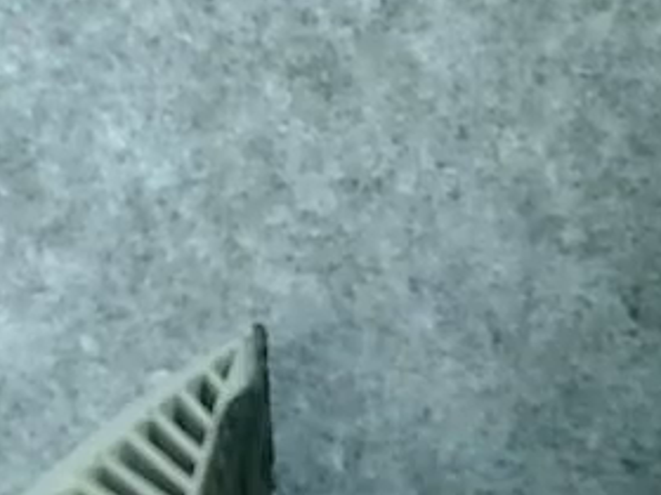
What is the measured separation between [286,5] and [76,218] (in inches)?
1.49

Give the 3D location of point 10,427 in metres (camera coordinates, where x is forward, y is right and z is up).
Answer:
(0.136, -0.040, -0.022)

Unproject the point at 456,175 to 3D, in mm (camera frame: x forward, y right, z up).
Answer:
(141, 17, 10)

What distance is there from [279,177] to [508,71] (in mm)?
34

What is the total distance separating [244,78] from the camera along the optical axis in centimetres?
13.8

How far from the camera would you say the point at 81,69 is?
135 millimetres

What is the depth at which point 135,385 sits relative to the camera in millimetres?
137

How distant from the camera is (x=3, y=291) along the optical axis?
135mm

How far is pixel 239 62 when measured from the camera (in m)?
0.137

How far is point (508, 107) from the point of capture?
0.142m

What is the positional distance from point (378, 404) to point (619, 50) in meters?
0.058

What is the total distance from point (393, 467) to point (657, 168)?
5.4 cm

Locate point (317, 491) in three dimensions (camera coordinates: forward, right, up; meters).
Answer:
(0.141, -0.002, -0.032)

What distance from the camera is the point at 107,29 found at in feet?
0.443

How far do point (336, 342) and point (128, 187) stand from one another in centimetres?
3.3

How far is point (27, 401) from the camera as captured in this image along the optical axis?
13.6 cm

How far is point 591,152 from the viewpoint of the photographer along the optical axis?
14.3 cm

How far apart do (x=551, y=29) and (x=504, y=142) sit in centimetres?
1.6
